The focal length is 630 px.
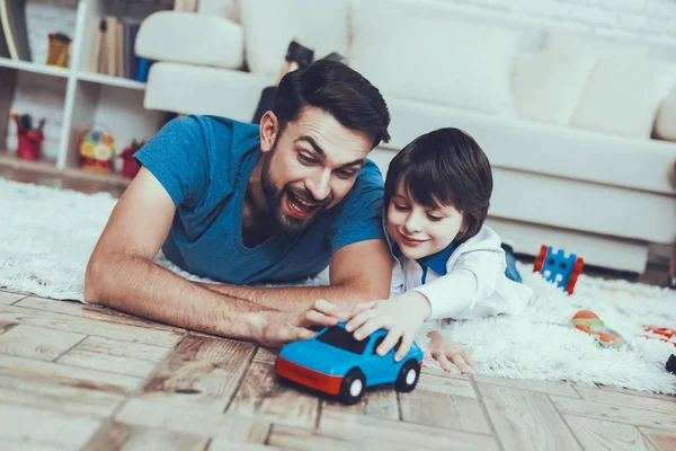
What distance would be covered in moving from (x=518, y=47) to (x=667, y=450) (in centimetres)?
259

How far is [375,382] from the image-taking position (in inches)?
37.7

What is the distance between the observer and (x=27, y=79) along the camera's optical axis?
3.49 m

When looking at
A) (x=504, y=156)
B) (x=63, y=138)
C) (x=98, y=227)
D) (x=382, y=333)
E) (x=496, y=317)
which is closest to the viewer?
(x=382, y=333)

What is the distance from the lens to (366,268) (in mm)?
1321

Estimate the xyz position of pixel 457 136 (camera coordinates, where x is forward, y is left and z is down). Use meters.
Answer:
(1.40, -0.27, -0.20)

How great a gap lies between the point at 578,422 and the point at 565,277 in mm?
1162

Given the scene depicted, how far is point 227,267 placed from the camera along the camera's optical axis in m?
1.49

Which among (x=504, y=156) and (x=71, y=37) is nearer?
(x=504, y=156)

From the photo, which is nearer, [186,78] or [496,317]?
[496,317]

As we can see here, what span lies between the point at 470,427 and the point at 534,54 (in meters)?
2.56

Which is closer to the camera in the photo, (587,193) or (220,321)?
(220,321)

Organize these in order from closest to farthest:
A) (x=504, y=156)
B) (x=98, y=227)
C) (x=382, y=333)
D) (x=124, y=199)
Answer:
(x=382, y=333)
(x=124, y=199)
(x=98, y=227)
(x=504, y=156)

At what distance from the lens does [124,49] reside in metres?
3.19

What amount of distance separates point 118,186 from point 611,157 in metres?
2.19

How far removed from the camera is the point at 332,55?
256 cm

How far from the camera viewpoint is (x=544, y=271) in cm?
212

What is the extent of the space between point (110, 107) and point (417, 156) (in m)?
2.59

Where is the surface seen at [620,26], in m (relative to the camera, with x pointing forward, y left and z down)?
(3.39, -1.53, -1.08)

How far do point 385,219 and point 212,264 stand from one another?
1.41 feet

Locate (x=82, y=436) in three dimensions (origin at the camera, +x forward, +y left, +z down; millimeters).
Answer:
(687, 280, 232)

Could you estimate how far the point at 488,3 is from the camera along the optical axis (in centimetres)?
339

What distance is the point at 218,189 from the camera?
4.51ft
